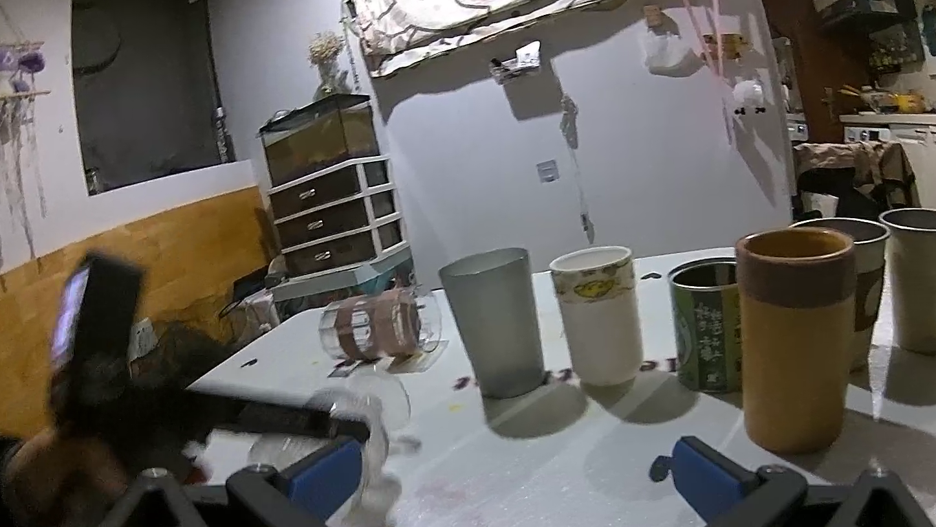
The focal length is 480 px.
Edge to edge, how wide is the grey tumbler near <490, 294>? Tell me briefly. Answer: The estimated width of the grey tumbler near <490, 294> is 0.065m.
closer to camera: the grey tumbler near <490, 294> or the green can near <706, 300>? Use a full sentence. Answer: Between the grey tumbler near <490, 294> and the green can near <706, 300>, the one that comes first in depth is the green can.
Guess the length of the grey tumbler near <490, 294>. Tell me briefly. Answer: Along its longest axis, the grey tumbler near <490, 294> measures 0.127m.
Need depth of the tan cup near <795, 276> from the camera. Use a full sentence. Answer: From where the picture was taken, the tan cup near <795, 276> is about 0.208m away.
